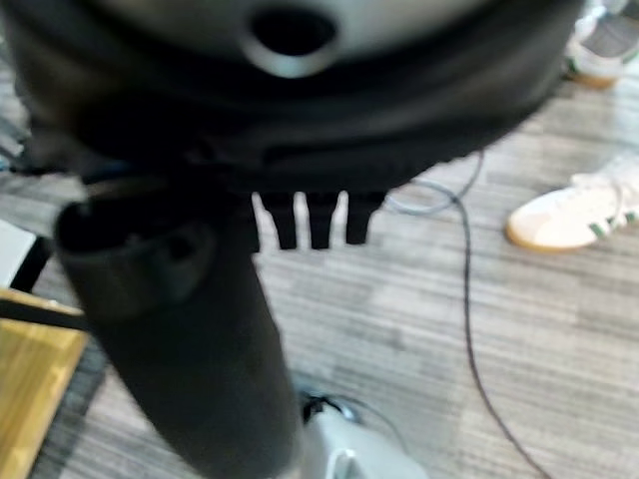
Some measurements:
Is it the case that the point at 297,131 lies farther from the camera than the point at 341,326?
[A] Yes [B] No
B
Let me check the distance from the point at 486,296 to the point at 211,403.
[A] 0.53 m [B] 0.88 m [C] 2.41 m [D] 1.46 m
A
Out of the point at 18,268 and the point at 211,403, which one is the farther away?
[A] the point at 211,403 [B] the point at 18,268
B
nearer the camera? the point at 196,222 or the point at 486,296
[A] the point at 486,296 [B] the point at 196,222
B
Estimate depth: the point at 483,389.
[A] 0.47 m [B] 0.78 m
A
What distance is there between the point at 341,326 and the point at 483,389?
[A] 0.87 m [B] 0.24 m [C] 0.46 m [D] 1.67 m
B
